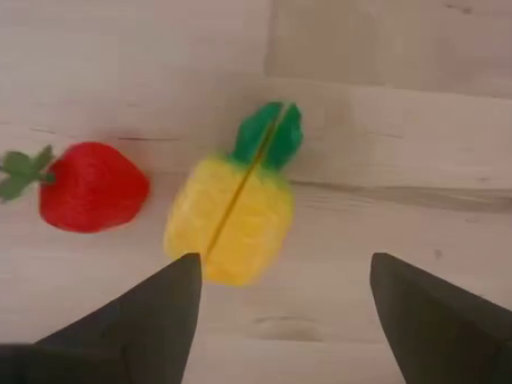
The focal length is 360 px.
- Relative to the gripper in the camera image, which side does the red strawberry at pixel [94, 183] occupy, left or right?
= left
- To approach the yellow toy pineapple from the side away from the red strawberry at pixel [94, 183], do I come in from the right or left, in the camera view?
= right
